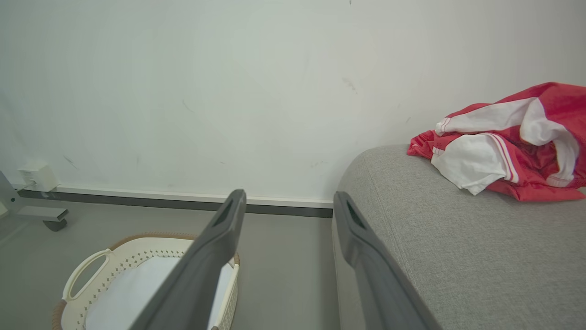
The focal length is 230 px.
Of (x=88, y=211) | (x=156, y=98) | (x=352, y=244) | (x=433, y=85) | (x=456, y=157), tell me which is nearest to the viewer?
(x=352, y=244)

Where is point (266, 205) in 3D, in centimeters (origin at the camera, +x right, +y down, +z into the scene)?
(-8.7, 7.5, 74.5)

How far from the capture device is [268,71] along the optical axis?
530mm

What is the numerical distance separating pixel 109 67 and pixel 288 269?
27.66 inches

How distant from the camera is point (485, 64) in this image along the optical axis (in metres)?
0.479

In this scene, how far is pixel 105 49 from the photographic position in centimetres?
52.6

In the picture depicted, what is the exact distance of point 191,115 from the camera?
1.985 ft

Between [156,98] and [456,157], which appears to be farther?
[156,98]

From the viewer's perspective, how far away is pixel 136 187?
2.507 ft

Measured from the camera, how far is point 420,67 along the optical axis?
496 millimetres

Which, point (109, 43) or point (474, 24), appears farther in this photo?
point (109, 43)

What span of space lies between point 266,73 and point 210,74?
0.140 metres

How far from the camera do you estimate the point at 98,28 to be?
0.500 metres

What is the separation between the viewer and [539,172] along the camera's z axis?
0.883 ft

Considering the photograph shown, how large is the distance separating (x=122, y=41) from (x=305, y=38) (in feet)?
1.428

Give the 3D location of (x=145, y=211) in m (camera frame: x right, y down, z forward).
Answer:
(-0.523, 0.101, 0.786)

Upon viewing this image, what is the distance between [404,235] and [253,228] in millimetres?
533
